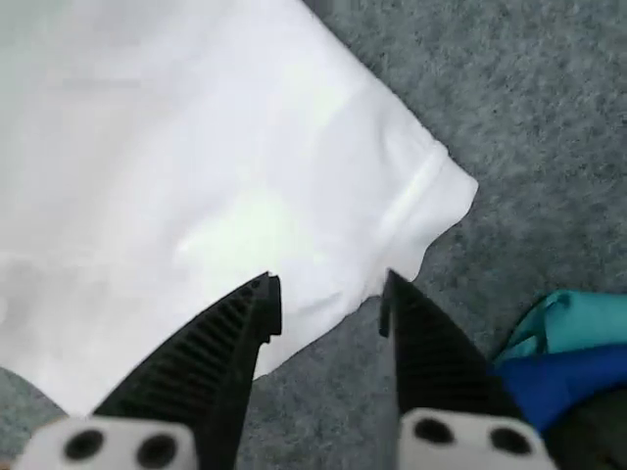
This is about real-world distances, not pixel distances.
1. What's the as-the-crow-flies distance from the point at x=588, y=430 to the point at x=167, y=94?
21.0cm
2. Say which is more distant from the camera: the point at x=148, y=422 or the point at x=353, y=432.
the point at x=353, y=432
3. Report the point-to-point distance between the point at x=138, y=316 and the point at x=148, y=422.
15.2cm
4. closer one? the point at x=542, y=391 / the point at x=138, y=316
the point at x=542, y=391
